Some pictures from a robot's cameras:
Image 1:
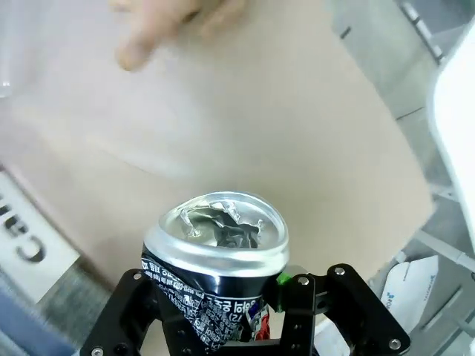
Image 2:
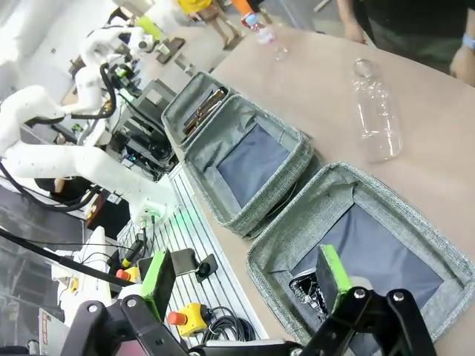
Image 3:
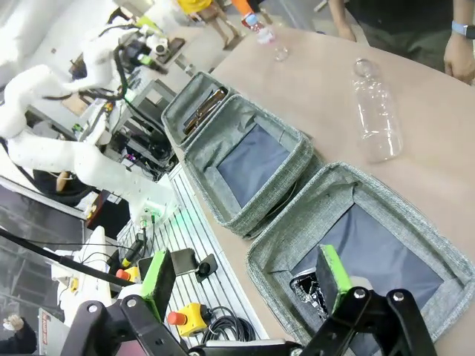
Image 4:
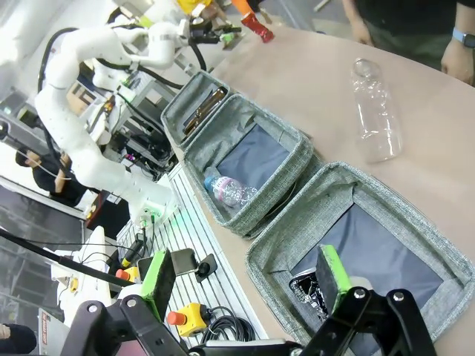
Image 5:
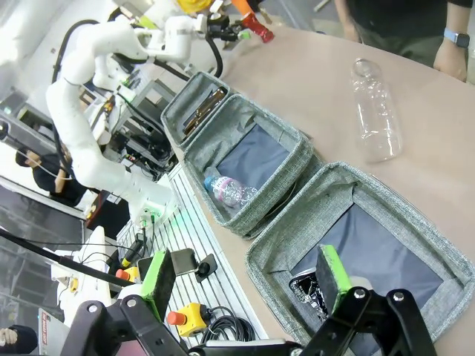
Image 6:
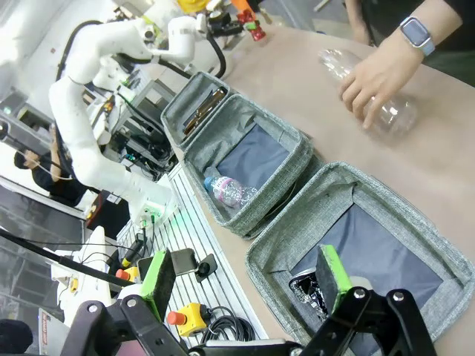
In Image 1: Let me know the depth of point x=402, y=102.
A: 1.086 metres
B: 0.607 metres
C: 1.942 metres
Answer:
A
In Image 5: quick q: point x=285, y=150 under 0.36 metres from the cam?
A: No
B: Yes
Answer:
A
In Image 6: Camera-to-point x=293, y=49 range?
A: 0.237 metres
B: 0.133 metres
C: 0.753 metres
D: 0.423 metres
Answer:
C
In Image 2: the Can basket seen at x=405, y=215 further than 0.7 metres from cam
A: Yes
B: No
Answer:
B
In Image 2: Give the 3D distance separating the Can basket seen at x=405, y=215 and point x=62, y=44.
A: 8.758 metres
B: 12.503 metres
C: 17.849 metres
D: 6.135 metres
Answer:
D
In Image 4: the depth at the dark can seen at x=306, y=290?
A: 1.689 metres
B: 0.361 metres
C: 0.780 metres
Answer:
B
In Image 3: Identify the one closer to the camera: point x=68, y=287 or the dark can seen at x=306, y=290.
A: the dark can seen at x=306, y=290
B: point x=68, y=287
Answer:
A
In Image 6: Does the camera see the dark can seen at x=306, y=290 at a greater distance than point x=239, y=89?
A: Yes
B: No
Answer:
B
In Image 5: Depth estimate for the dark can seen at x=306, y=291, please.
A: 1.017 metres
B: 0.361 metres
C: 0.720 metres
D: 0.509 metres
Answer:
B
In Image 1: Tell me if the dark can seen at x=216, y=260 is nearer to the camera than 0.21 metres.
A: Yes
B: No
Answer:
A
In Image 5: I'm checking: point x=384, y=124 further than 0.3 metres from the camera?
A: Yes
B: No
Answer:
A
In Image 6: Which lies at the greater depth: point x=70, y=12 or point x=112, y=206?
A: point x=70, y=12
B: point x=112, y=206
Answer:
A
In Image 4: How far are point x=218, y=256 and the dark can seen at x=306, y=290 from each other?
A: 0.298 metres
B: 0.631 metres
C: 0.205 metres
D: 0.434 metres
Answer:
D
